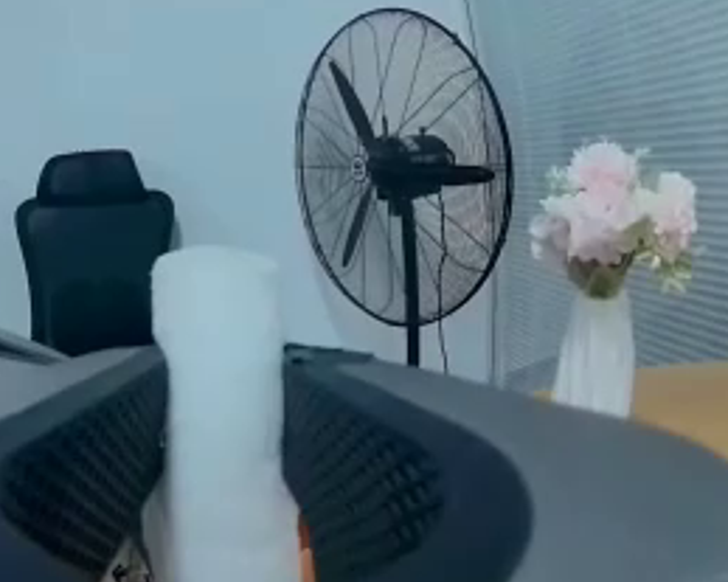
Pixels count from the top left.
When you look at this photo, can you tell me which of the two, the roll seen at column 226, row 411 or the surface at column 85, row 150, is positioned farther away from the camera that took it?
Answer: The surface at column 85, row 150.
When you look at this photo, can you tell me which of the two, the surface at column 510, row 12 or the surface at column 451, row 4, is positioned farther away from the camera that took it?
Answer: The surface at column 451, row 4.
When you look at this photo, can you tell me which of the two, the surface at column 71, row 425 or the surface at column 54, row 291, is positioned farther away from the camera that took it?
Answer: The surface at column 54, row 291.
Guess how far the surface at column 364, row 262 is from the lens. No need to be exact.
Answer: 122 cm.
